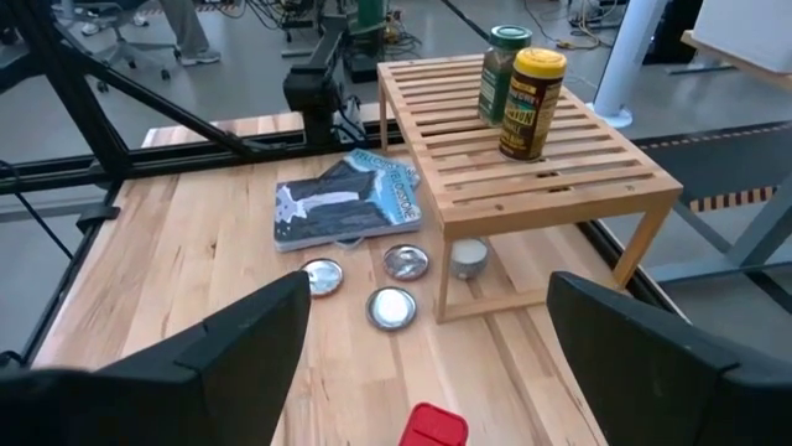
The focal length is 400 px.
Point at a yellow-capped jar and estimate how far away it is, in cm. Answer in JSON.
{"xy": [540, 63], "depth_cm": 37.4}
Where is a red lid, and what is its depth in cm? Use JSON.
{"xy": [436, 428], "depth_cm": 31.7}
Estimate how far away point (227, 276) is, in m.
0.547
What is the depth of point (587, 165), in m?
0.436
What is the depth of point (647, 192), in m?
0.401
